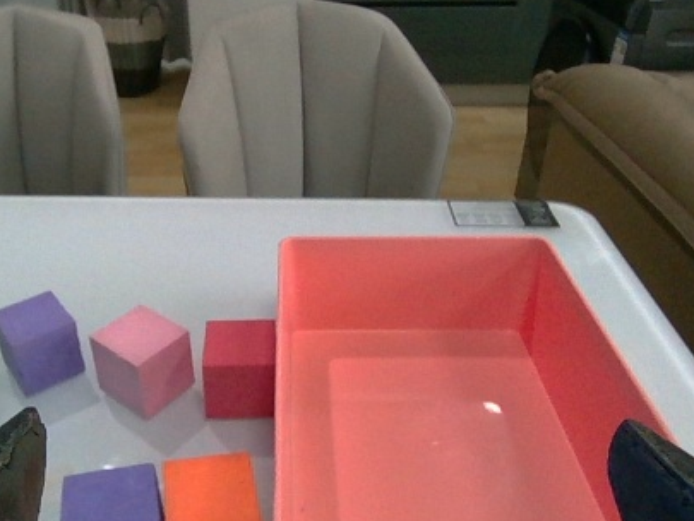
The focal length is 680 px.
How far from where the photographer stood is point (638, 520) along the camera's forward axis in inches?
3.77

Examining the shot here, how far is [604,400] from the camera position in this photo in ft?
1.687

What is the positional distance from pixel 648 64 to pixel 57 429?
5.723 feet

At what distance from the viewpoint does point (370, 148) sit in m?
1.236

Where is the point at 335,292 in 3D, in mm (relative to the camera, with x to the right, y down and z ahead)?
(-12, 30, 652)

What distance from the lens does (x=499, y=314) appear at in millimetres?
675

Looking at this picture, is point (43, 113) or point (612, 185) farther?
point (612, 185)

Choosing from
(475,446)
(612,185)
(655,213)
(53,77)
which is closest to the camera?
(475,446)

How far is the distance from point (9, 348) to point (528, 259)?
468 mm

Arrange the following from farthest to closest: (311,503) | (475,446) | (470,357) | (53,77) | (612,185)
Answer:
(612,185) > (53,77) > (470,357) > (475,446) > (311,503)

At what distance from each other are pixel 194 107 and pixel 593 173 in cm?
92.6

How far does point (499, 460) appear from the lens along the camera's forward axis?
54.2cm

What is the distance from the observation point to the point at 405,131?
46.97 inches

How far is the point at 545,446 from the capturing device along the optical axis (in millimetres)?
558

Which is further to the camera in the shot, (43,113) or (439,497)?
(43,113)

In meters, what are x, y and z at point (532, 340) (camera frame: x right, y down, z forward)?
(0.170, 0.074, 0.652)

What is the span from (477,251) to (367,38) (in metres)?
0.644

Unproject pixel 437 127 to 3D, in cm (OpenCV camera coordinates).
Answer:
(14.9, -22.1, 117.1)

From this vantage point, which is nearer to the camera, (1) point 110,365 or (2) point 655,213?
(1) point 110,365

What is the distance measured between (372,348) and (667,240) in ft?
2.621

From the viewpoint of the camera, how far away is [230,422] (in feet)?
1.841

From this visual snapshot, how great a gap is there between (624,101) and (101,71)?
3.401ft

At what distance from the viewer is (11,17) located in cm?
114.0
